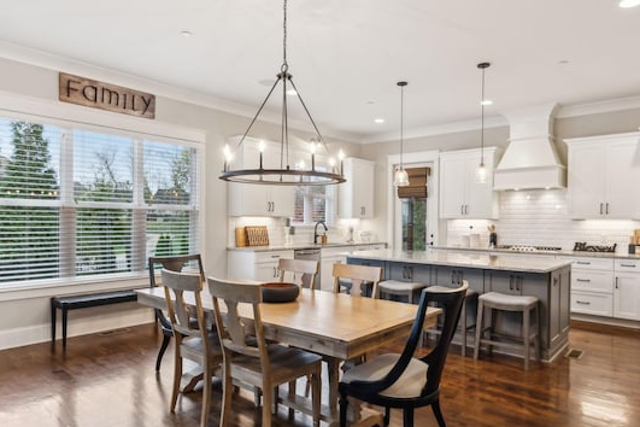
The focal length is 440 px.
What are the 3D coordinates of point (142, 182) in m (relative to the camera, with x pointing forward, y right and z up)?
(5.41, -2.13, 0.37)

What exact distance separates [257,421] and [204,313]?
786 millimetres

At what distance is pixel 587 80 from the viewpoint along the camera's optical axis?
200 inches

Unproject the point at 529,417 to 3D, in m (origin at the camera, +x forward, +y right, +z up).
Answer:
(2.86, 1.39, -1.35)

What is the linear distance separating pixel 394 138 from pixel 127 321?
5397mm

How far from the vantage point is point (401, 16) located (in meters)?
3.60

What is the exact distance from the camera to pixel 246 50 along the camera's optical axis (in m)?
4.36

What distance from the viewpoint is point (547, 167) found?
6.08m

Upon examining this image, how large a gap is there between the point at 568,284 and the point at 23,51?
5.95 m

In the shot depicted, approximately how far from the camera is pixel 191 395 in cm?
327

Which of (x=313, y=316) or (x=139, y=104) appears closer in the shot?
(x=313, y=316)

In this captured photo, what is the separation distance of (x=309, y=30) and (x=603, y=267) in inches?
180

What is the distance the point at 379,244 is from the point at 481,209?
2056 millimetres

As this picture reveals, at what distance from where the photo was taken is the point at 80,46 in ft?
14.3

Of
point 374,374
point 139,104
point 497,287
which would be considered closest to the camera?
point 374,374

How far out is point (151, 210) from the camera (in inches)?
217

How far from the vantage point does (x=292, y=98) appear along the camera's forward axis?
6.11m

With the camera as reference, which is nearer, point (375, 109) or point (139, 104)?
point (139, 104)

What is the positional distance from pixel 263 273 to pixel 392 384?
158 inches

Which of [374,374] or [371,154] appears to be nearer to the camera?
[374,374]

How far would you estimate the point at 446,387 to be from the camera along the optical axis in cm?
339

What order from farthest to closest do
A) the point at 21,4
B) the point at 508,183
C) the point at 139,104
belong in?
the point at 508,183 → the point at 139,104 → the point at 21,4

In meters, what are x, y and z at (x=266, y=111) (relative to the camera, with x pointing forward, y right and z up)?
(6.72, -0.79, 1.52)
